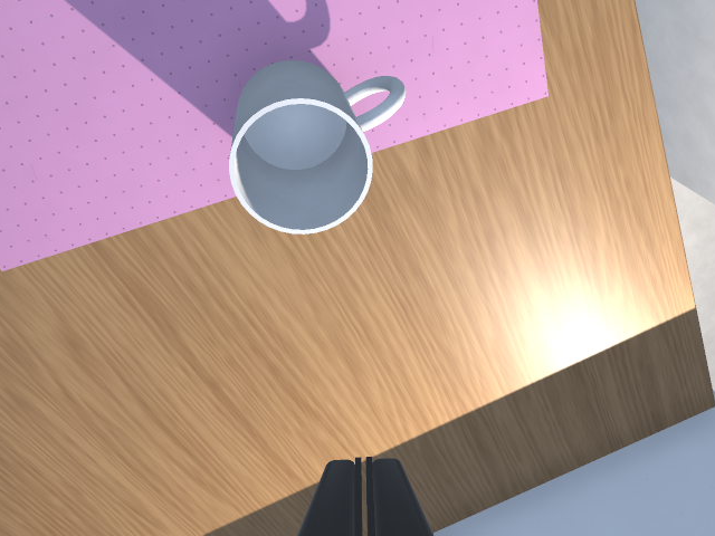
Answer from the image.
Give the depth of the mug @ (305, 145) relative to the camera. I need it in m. approximately 0.455 m
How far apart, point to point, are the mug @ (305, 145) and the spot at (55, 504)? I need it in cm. approximately 44.3 cm
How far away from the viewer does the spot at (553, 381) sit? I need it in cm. approximately 61.8 cm
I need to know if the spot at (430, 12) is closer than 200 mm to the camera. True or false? false
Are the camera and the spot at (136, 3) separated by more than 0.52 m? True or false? false
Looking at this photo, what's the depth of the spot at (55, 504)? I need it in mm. approximately 606 mm
